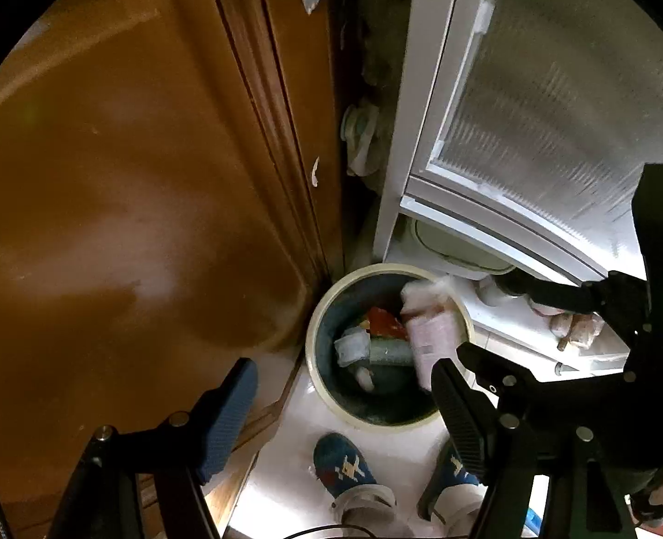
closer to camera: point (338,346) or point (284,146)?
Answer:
point (284,146)
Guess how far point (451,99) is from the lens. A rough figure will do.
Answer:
14 cm
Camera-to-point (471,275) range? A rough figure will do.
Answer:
42 cm
